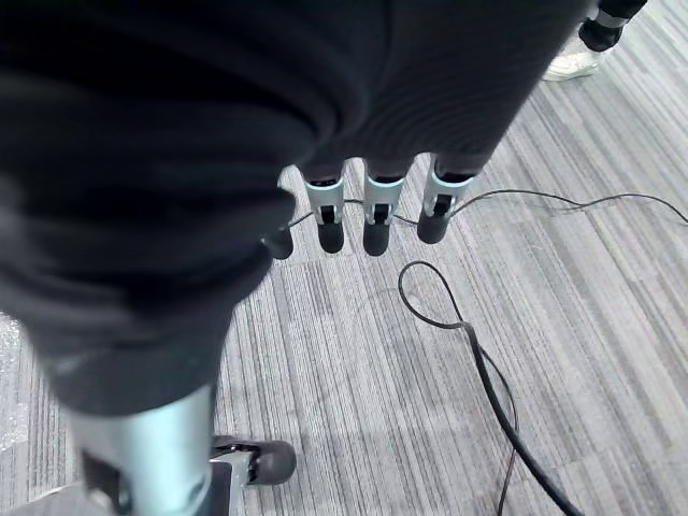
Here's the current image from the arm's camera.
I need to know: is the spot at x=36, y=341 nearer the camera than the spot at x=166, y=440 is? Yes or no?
Yes.

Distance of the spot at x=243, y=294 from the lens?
Close to 7.7 cm.

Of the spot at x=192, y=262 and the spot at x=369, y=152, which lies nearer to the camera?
The spot at x=192, y=262 is nearer.

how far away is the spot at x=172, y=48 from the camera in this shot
The camera is 3.8 cm from the spot at x=172, y=48.

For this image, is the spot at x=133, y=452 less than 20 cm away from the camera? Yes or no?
Yes.

